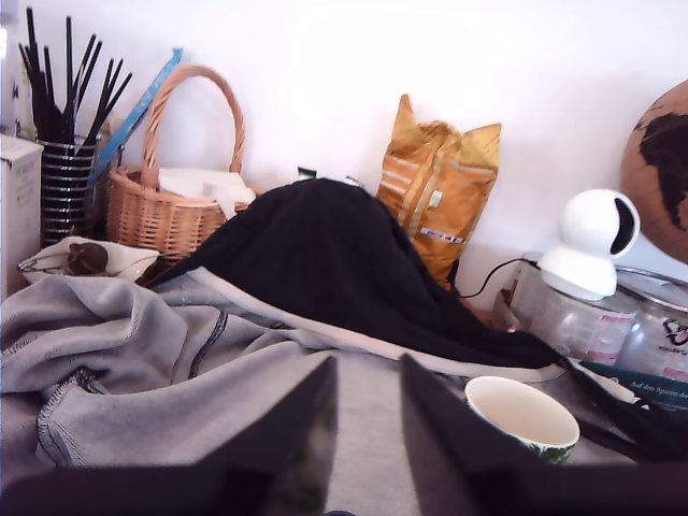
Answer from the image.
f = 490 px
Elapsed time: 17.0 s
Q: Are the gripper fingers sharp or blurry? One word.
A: Blurry
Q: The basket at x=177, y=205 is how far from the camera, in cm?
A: 53.9
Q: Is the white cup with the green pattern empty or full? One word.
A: Empty
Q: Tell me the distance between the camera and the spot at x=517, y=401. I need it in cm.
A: 38.5
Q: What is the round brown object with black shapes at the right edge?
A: It looks like a globe.
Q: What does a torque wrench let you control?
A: How tightly a fastener is turned
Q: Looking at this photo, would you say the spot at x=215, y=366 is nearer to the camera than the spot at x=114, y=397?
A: no
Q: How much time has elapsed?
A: 17.0 s have elapsed.
